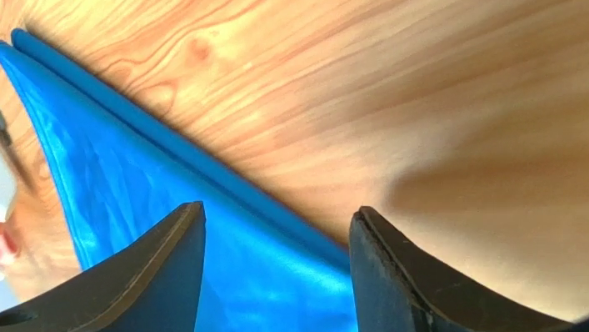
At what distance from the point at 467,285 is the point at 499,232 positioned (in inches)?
1.78

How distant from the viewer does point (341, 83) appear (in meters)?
0.143

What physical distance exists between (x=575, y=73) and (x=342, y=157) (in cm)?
6.9

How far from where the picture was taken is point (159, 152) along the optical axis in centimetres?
22.5

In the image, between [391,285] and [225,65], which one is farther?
[225,65]

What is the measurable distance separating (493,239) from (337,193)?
0.049 m

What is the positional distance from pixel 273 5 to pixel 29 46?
7.60 inches

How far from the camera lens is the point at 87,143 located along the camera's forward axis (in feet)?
0.898

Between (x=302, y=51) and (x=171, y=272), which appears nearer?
(x=171, y=272)

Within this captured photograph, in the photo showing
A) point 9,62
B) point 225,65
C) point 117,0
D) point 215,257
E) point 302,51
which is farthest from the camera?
point 9,62

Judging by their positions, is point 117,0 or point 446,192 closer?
point 446,192

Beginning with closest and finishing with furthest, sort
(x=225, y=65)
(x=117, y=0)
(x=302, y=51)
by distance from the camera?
(x=302, y=51)
(x=225, y=65)
(x=117, y=0)

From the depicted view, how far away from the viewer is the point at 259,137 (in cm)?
18.0

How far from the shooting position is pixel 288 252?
187 millimetres

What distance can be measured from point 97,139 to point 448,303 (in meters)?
0.219

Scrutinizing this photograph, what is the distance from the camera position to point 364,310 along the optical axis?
122 mm

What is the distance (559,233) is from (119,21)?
0.572 ft

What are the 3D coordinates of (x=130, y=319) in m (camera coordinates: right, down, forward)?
(-0.024, 0.023, 0.079)

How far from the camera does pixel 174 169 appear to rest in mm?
219

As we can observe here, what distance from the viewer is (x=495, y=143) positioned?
0.392 ft

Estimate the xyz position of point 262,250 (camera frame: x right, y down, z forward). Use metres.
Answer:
(-0.012, 0.031, 0.199)

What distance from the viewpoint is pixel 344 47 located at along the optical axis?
0.449ft

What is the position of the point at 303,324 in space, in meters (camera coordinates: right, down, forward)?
(0.003, 0.061, 0.210)
